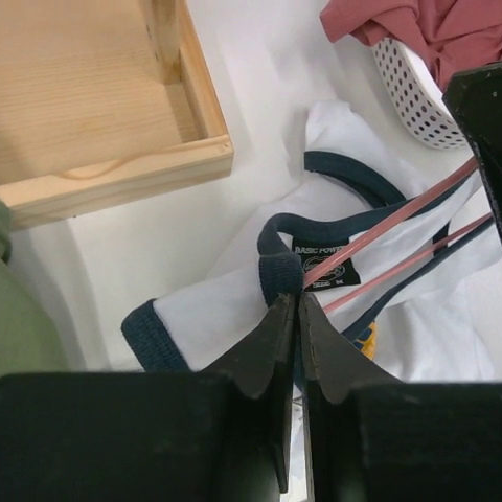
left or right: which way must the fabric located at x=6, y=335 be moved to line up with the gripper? Right.
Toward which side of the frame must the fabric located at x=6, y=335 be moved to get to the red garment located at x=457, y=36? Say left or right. Right.
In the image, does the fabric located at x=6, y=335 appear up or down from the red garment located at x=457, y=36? Down.
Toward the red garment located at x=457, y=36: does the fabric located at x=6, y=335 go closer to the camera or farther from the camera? Farther.
